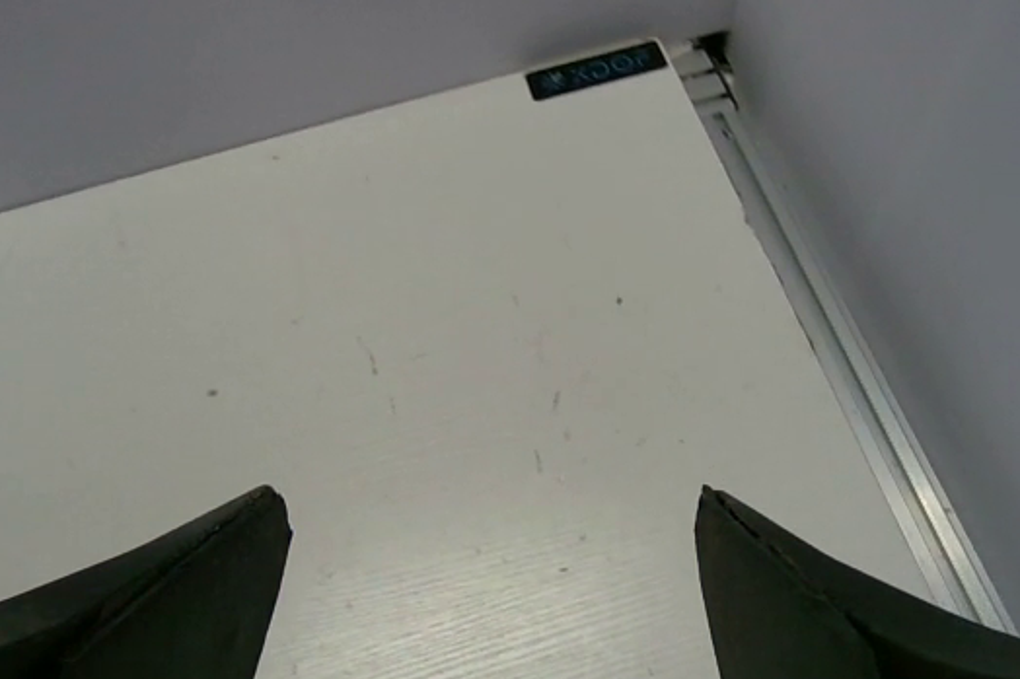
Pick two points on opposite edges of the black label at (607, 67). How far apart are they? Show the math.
Physical span ≈ 10.8 cm
Edges: (530, 88), (662, 53)
Span in the image = sqrt((662 - 530)^2 + (88 - 53)^2) = 137 px
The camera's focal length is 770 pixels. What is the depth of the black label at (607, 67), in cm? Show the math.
Depth = focal length * physical span / span in the image = 770 * 10.8 / 137 = 60.7 cm
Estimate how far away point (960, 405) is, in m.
0.448
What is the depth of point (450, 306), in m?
0.525
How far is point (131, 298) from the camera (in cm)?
55.5
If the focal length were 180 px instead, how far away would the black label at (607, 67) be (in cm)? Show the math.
Depth = focal length * physical span / span in the image = 180 * 10.8 / 137 = 14.2 cm
